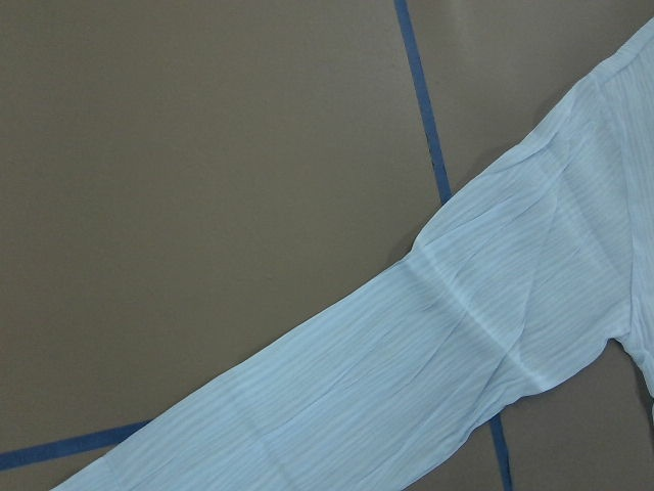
Guess how far the surface at (297, 244) is from the lens. A rough figure will do. ~13 inches
Guess how far the surface at (79, 118) is from the lens. A rough figure will do. ~13 inches
Guess how far the surface at (275, 229) is from the lens. A rough figure will do. ~13 inches
Guess how far the surface at (391, 163) is from the lens. A rough figure will do. ~14 inches
Guess how far the surface at (96, 365) is from the lens. A rough figure will do. ~12 inches
Guess how far the surface at (250, 304) is from the lens. A rough figure will do. ~13 inches
In this picture, how far from the camera is the surface at (64, 240)? A rough figure will do. ~12 inches
